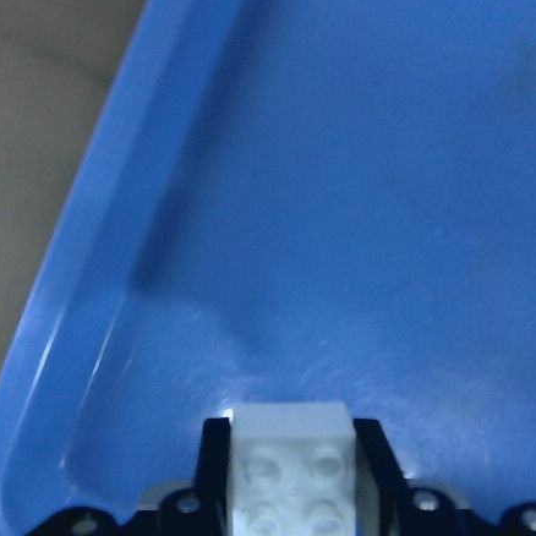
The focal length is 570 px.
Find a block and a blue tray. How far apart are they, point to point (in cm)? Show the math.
Block: at (291, 474), depth ≈ 12.5 cm
Blue tray: at (356, 190), depth ≈ 20.3 cm
Difference across the image ≈ 7.6 cm
Depth difference = 20.3 - 12.5 = 7.8 cm
Distance = √(difference across the image² + depth difference²) = √(7.6² + 7.8²) = 10.9 cm
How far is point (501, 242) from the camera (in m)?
0.200
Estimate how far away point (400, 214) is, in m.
0.202
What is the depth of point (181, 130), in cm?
19.6
